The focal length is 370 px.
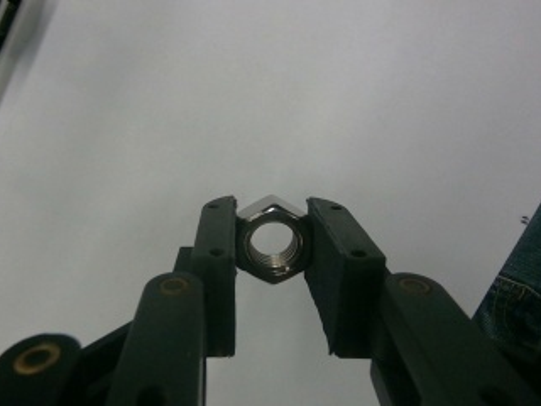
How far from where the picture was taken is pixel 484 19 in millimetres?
143

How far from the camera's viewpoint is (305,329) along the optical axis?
15.1 cm

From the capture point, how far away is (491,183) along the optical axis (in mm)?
148

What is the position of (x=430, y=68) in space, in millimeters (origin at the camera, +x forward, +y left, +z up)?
(144, -60, 51)

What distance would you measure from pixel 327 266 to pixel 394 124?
0.277ft

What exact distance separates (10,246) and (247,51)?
0.414ft

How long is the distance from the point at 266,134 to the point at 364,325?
3.45 inches

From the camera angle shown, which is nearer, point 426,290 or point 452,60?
point 426,290

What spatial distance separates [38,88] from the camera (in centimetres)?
14.0

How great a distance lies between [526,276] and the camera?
0.760ft

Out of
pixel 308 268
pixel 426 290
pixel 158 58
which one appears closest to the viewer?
pixel 426 290

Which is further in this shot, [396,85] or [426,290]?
[396,85]

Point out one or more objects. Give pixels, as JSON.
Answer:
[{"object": "steel hex nut", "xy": [271, 246]}]

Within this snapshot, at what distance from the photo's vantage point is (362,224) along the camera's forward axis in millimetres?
148

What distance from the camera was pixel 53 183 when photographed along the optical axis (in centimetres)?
14.3

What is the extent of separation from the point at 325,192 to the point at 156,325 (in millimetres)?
101

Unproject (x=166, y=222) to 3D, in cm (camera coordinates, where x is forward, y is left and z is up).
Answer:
(14.6, 4.2, -0.8)

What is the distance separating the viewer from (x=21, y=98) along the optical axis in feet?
0.46
